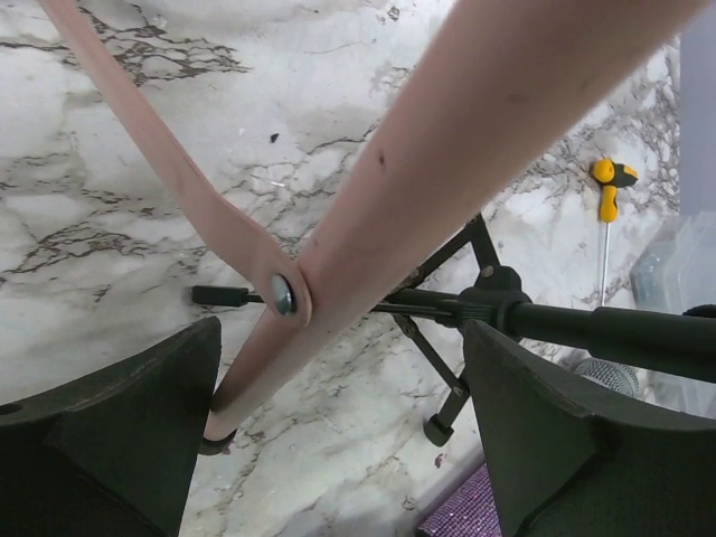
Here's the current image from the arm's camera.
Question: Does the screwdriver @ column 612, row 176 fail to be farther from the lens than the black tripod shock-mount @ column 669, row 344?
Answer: no

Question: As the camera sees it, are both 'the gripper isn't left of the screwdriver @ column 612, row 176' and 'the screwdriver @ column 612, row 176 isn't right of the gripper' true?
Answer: no

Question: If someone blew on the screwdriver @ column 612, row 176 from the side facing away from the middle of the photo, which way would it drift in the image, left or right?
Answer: left

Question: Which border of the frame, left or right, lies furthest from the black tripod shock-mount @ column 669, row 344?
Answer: left

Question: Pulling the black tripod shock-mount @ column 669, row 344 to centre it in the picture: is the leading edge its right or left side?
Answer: left

